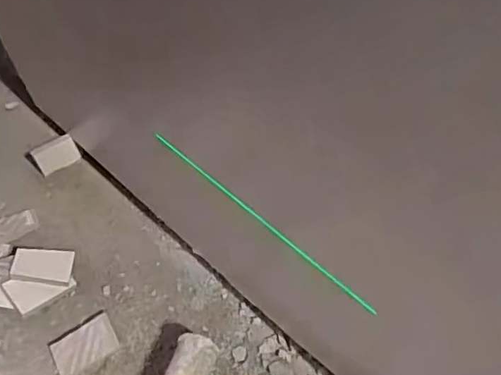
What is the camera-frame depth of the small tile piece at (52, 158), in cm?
52.2
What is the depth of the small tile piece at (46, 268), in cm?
45.1
